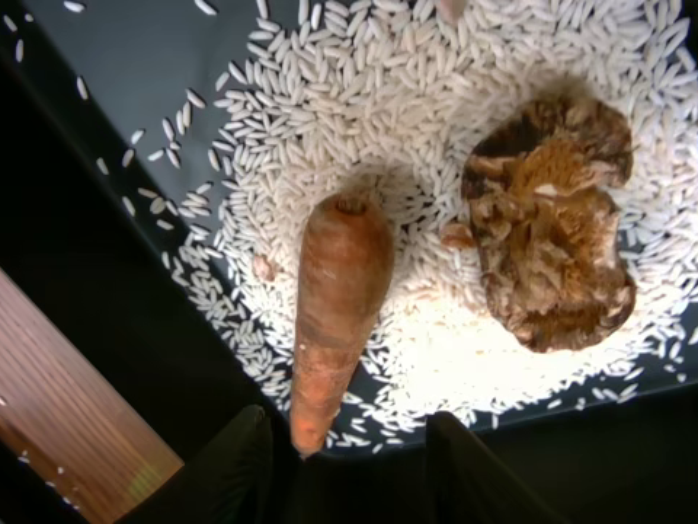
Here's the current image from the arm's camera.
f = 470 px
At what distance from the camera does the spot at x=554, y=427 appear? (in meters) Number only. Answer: 0.172
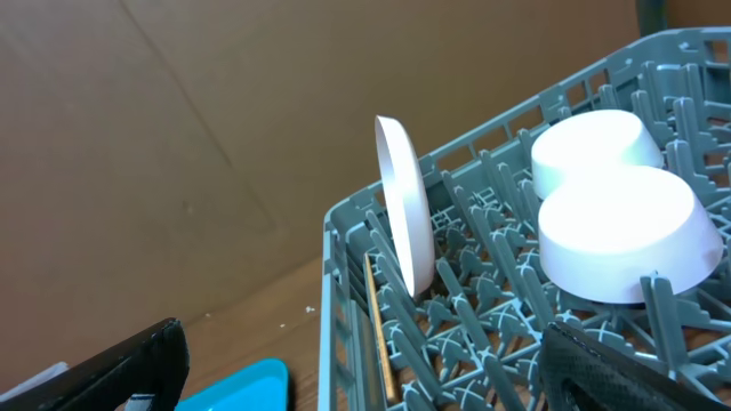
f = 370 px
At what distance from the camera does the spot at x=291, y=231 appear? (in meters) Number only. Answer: 0.630
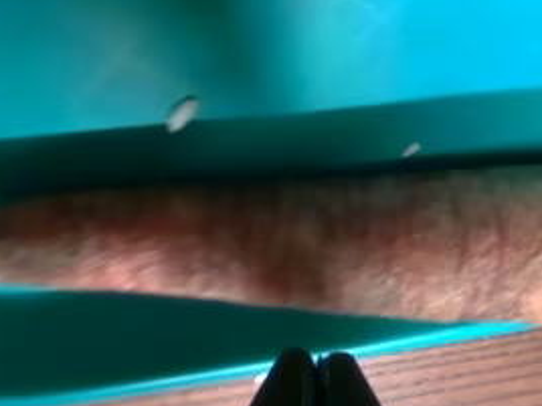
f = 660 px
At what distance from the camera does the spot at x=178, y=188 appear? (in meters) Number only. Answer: 0.103
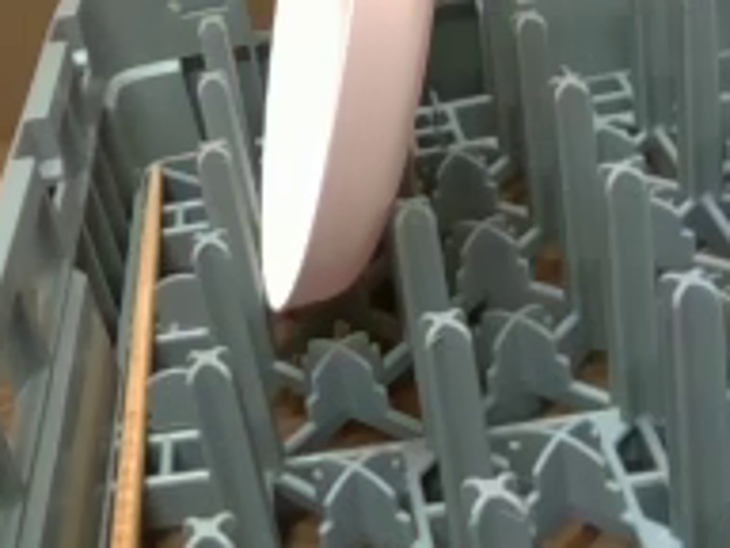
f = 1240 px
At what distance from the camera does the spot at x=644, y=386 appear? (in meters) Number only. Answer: 0.349
